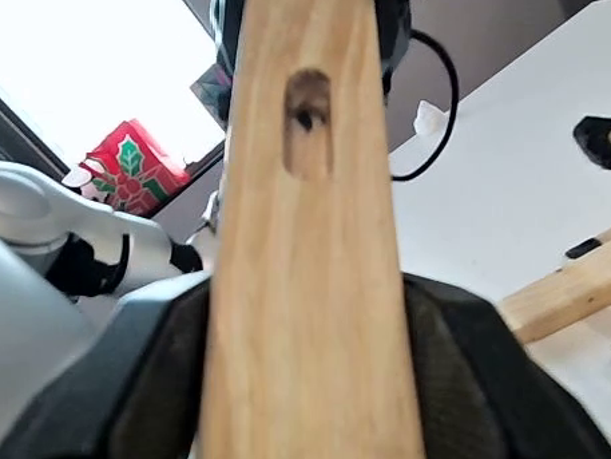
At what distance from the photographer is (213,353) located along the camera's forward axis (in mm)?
77

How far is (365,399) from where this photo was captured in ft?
0.237

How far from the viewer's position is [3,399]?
0.187 metres

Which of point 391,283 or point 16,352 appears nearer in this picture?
point 391,283

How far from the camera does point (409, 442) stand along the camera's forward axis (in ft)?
0.227

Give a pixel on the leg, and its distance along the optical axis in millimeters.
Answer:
(309, 328), 79 millimeters

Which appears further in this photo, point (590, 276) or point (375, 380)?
point (590, 276)

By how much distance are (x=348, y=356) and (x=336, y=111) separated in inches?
2.42

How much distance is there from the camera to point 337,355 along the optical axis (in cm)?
7.6

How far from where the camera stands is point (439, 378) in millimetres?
67

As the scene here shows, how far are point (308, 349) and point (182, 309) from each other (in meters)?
0.025

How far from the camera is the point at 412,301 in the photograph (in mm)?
81

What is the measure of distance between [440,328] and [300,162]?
53mm

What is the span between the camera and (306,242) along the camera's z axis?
89 millimetres

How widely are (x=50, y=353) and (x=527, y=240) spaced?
398 mm

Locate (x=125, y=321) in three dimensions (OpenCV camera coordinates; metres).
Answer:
(-0.031, 0.016, 0.067)

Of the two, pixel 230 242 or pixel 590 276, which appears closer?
pixel 230 242

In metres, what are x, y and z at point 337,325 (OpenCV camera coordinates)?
(0.006, 0.019, 0.079)
